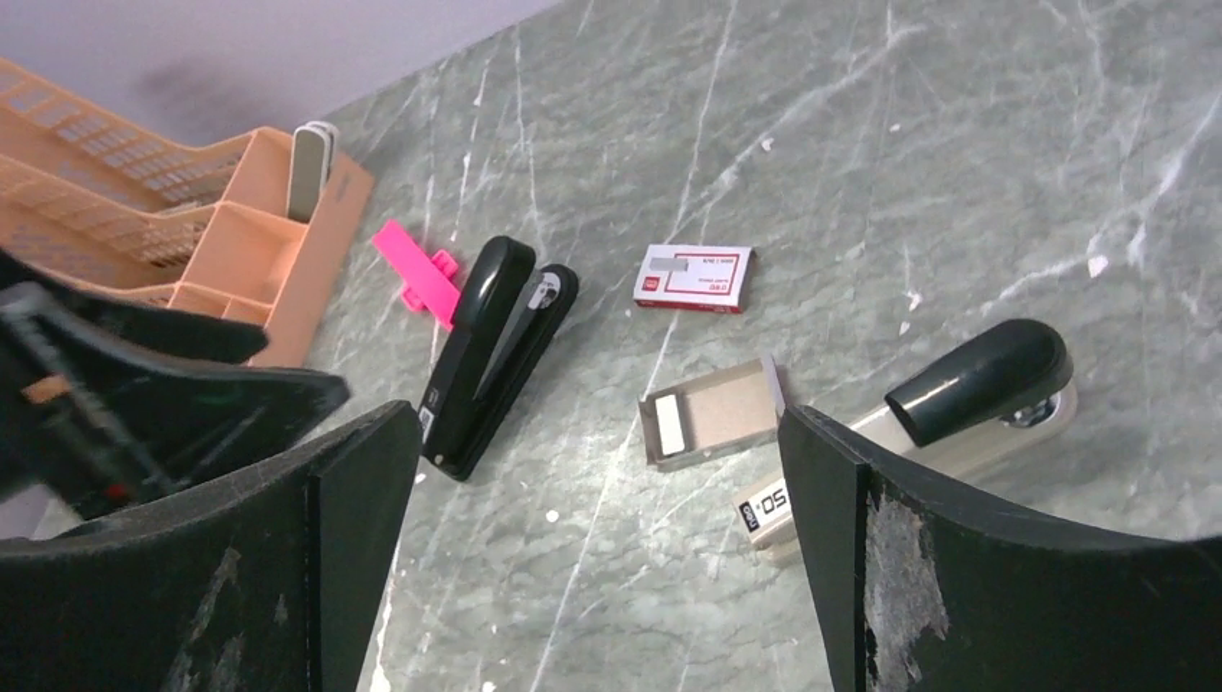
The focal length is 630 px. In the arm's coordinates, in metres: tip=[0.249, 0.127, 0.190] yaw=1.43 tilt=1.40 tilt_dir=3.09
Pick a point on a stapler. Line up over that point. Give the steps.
Stapler: at (515, 302)
Spot straight below the gripper: (765, 540)
Offset right in the picture ≈ -0.143 m
Offset up in the picture ≈ 0.159 m
Picture right, in the arm's axes = (cos(yaw), sin(yaw)) = (cos(1.43), sin(1.43)) = (0.140, 0.990)
Picture up, in the arm's axes = (-sin(yaw), cos(yaw)) = (-0.990, 0.140)
Move = offset right × picture right + offset up × picture up = -0.143 × (0.140, 0.990) + 0.159 × (-0.990, 0.140) = (-0.177, -0.119) m
New position = tip + move = (0.249, 0.127) + (-0.177, -0.119) = (0.072, 0.008) m
Length of the move = √((-0.177)² + (-0.119)²) = 0.213 m
Lined up already (within 0.02 m)? 0.213 ≥ 0.02, so no
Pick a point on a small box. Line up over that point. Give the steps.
Small box: at (693, 274)
Spot straight below the gripper: (765, 540)
Offset right in the picture ≈ -0.032 m
Offset up in the picture ≈ 0.160 m
Picture right, in the arm's axes = (cos(yaw), sin(yaw)) = (cos(1.43), sin(1.43)) = (0.140, 0.990)
Picture up, in the arm's axes = (-sin(yaw), cos(yaw)) = (-0.990, 0.140)
Move = offset right × picture right + offset up × picture up = -0.032 × (0.140, 0.990) + 0.160 × (-0.990, 0.140) = (-0.163, -0.009) m
New position = tip + move = (0.249, 0.127) + (-0.163, -0.009) = (0.086, 0.118) m
Length of the move = √((-0.163)² + (-0.009)²) = 0.163 m
Lined up already (within 0.02 m)? 0.163 ≥ 0.02, so no
